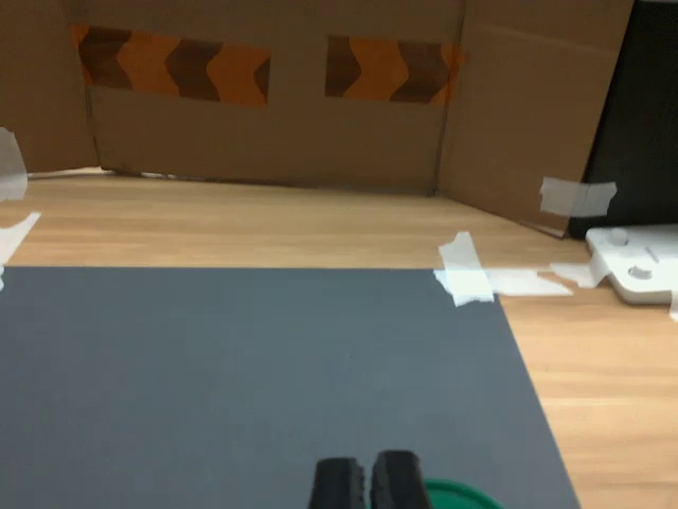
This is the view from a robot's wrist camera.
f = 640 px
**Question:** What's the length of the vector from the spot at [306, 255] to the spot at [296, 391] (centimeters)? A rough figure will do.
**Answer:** I'd say 15 centimeters.

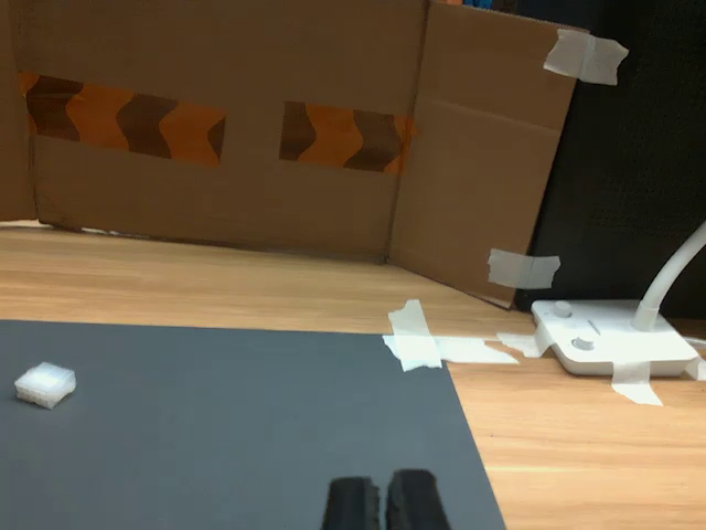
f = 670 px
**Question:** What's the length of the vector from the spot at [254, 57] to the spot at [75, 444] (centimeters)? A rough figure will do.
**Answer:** I'd say 33 centimeters.

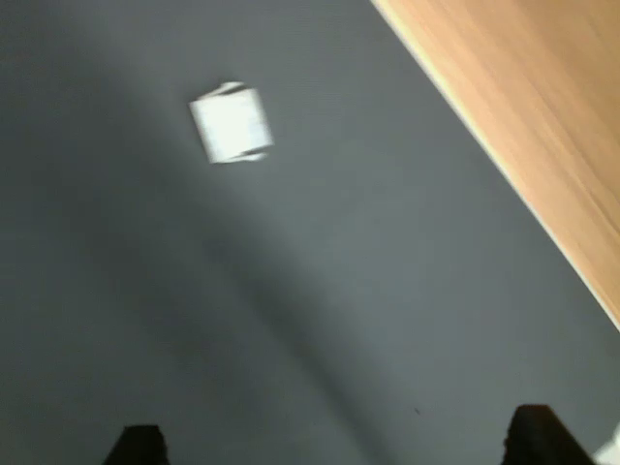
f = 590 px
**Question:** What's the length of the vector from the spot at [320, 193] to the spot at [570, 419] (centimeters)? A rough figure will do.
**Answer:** I'd say 17 centimeters.

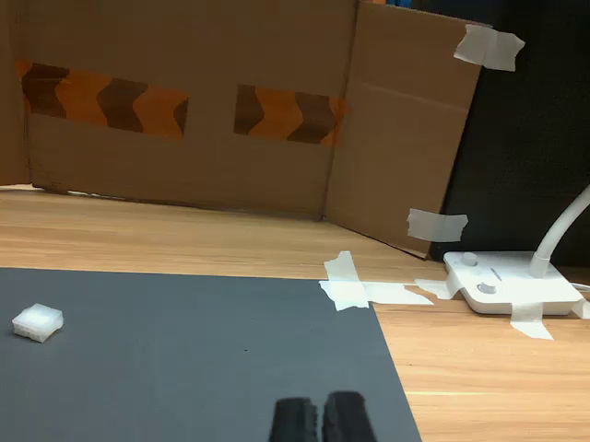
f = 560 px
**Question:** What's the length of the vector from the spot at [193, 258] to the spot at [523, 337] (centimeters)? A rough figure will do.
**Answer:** I'd say 30 centimeters.

